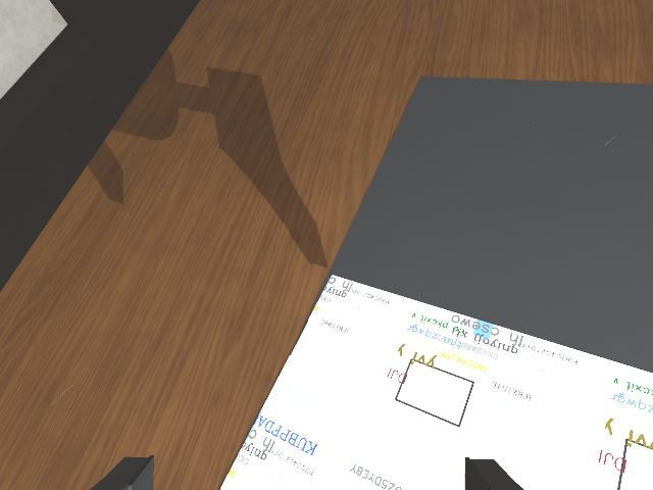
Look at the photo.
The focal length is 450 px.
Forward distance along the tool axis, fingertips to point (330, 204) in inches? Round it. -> 6 inches
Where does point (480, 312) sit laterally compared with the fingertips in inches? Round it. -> Right: 3 inches
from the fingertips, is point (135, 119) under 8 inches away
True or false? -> False
